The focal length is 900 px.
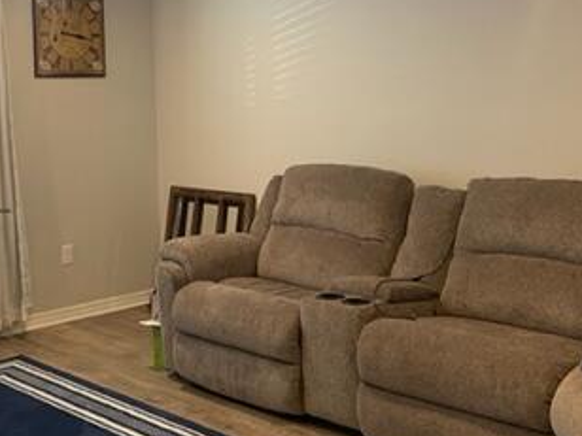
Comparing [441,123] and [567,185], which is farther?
[441,123]

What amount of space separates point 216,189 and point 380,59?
1.50 metres

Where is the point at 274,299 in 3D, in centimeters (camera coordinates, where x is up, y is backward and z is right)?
(-35, -403, -8)

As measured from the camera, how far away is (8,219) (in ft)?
17.1

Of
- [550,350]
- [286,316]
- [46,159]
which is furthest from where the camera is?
[46,159]

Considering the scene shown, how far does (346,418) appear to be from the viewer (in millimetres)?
3730

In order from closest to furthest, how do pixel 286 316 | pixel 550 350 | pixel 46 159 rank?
pixel 550 350
pixel 286 316
pixel 46 159

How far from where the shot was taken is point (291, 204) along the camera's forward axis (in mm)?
4654

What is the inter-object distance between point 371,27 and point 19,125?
2.16 m

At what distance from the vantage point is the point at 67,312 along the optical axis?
5641 mm

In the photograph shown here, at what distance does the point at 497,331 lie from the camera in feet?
11.5

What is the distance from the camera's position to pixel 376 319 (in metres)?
3.68

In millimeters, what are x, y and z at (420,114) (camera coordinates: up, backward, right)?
(521, -4573, 639)

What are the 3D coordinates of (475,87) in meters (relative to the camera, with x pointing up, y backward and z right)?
(0.62, -4.34, 0.86)

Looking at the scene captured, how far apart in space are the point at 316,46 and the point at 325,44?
0.23 ft

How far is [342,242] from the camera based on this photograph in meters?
4.40

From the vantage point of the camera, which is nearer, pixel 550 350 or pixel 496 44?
pixel 550 350

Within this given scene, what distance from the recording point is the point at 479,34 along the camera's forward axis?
429 centimetres

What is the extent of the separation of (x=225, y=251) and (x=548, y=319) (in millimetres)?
1653

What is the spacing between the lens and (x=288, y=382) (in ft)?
12.7

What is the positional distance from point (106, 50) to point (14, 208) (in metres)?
1.20

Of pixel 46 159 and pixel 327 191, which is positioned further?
pixel 46 159

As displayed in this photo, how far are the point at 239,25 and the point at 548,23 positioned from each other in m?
1.96
